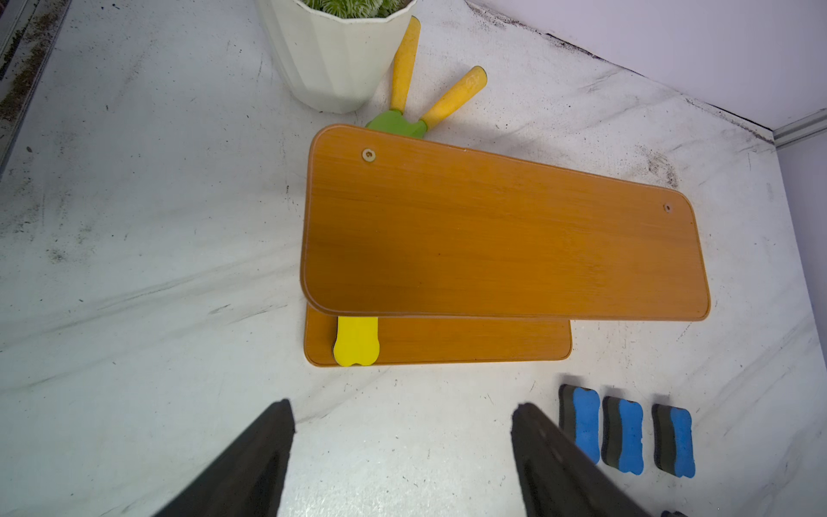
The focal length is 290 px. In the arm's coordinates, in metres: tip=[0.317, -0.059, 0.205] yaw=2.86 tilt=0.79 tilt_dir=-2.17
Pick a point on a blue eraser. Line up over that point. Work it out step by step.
Blue eraser: pixel (621, 412)
Spot straight below the gripper: (345, 369)
Offset right in the picture: about 0.309 m
Offset up in the picture: about -0.051 m
Picture right, in the arm's axes = (cos(yaw), sin(yaw)) = (cos(2.86), sin(2.86)) = (-0.961, 0.278)
Picture up, in the arm's axes = (-sin(yaw), cos(yaw)) = (-0.278, -0.961)
Move = offset right * picture right + offset up * picture up = 0.309 * (-0.961, 0.278) + (-0.051) * (-0.278, -0.961) = (-0.283, 0.135) m
New position = tip + move = (0.317, -0.059) + (-0.283, 0.135) = (0.034, 0.076) m
Length of the move = sqrt((-0.283)^2 + 0.135^2) = 0.314 m
Lined up before the move (within 0.02 m)? 0.314 >= 0.02, so no
